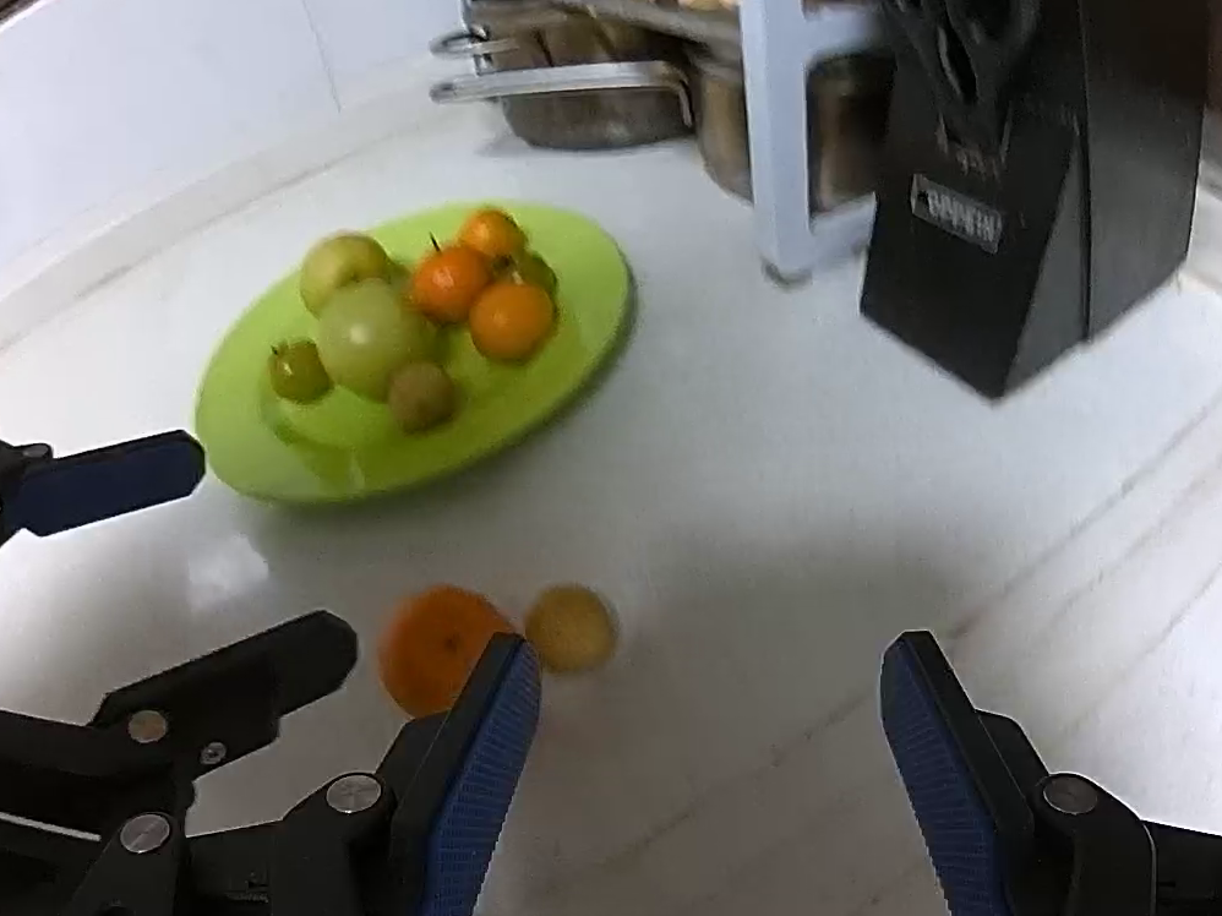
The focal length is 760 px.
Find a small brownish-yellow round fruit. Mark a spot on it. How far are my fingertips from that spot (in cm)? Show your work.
Where the fingertips would meet: pixel (717, 649), depth ≈ 12.9 cm
Small brownish-yellow round fruit: pixel (573, 631), depth ≈ 20.6 cm
Ahead = object depth − fingertip depth = 20.6 − 12.9 = 7.7 cm
Right of the fingertips ≈ -4.0 cm
Down from the fingertips ≈ 1.7 cm
Straight-line distance = √(ahead² + right² + down²) = √(7.7² + (-4.0)² + 1.7²) = 8.8 cm
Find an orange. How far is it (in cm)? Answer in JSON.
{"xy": [437, 637], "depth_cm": 19.0}
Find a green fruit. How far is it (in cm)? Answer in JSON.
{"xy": [376, 333], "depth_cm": 28.2}
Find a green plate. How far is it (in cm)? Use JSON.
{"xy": [334, 448], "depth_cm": 28.5}
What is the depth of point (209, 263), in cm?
44.7
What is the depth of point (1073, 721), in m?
0.190
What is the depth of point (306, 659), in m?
0.121
